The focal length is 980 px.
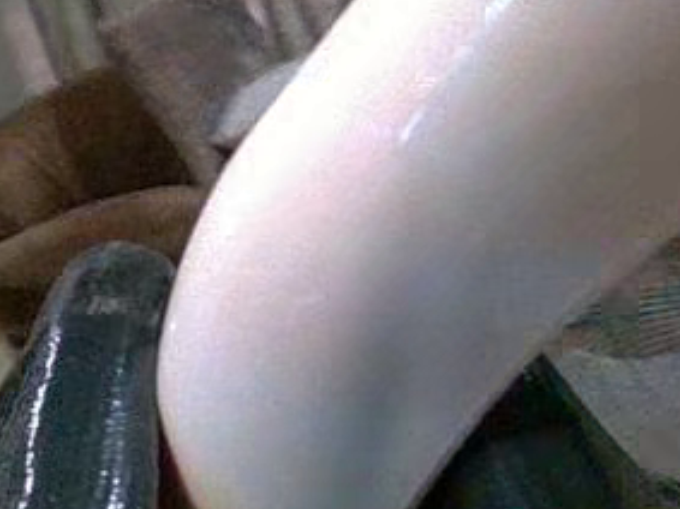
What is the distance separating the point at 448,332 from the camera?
62mm

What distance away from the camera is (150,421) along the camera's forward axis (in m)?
0.062

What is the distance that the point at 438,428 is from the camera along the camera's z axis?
0.208 feet

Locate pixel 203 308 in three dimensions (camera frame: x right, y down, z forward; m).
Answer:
(-0.009, 0.004, 0.064)

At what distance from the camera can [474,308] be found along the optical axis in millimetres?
62

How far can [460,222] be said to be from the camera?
6.0cm

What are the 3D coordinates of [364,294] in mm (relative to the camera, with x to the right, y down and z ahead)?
(1, 2, 60)

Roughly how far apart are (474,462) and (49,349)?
0.096 feet

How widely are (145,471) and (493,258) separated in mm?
25

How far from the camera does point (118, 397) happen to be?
0.062 metres

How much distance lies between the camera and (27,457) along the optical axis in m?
0.057

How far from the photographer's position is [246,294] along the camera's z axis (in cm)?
6.2
